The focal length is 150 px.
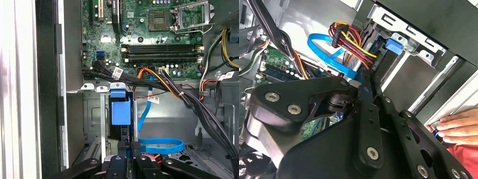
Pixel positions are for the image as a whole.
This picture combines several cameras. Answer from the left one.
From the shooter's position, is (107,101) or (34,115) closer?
(107,101)

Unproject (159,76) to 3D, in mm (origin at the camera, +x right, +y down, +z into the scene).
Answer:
(70, -26, 256)

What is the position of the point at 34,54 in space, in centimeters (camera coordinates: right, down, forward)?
(-19.1, -8.3, 33.1)

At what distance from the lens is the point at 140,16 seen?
0.302 m

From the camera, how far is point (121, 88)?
0.542 feet

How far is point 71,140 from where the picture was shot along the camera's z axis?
0.223 meters

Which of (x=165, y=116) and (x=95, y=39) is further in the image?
(x=165, y=116)

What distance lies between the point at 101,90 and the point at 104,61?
15.0 centimetres

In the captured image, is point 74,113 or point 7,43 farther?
point 7,43

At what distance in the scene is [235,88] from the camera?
21.3 cm

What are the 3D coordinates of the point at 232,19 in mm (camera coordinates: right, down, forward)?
(193, -121, 248)

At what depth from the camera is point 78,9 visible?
289 mm

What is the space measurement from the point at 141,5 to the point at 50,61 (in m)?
0.240

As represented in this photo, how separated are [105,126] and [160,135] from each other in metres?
0.196

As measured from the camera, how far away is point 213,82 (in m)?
0.271

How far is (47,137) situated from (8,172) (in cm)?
29.5

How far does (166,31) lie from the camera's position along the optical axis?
30.1 cm

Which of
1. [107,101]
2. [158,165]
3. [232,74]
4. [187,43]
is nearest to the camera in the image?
[158,165]

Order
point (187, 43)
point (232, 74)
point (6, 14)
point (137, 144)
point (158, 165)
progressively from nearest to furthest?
point (158, 165) < point (137, 144) < point (232, 74) < point (187, 43) < point (6, 14)

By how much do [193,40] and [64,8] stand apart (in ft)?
0.835

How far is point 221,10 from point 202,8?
4.5 centimetres

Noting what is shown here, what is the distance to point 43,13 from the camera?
0.491 ft

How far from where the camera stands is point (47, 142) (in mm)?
154
